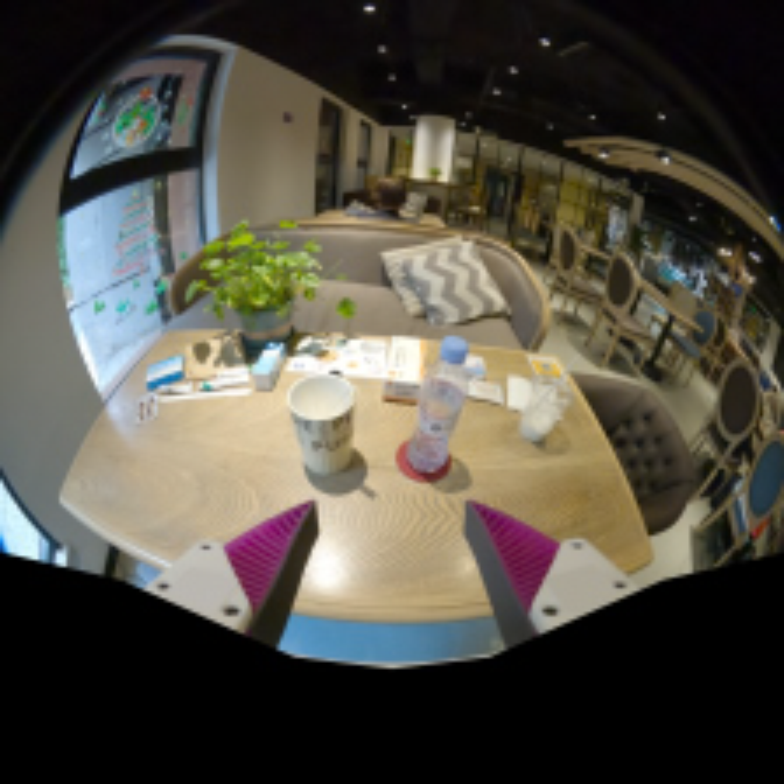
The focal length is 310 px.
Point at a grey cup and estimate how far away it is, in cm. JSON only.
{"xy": [323, 425], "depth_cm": 36.6}
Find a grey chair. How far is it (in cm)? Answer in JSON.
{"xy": [645, 439], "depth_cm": 74.2}
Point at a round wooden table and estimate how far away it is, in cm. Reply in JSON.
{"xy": [386, 526], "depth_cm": 39.3}
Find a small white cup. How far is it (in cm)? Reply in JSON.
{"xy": [540, 407], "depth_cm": 49.4}
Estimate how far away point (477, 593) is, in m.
0.320
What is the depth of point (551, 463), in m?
0.498
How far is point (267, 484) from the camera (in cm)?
42.1
